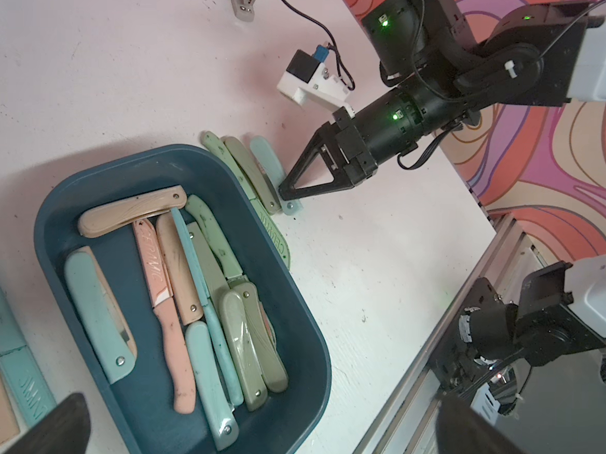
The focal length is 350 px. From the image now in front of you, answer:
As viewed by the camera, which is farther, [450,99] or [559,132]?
[559,132]

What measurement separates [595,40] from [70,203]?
0.396m

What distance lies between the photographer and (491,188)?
70.8cm

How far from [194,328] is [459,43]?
0.320 m

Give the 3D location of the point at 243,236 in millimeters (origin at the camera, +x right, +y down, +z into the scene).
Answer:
(-59, 8, 328)

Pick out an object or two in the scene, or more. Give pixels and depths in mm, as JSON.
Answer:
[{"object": "pale blue-green fruit knife", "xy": [267, 158], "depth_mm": 407}]

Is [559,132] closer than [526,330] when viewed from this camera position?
No

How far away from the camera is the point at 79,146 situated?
0.294m

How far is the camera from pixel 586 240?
65.7 cm

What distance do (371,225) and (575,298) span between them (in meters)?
0.213

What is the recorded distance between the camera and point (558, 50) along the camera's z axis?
0.929 feet

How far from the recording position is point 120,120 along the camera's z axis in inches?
12.81

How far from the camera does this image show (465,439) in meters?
0.087

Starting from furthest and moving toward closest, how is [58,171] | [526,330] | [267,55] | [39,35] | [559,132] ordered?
[559,132], [267,55], [526,330], [39,35], [58,171]

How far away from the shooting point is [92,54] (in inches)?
13.02

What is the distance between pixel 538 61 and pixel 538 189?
44.3cm

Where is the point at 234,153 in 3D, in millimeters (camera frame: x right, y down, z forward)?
(-79, -78, 383)

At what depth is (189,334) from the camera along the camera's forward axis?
0.288 meters
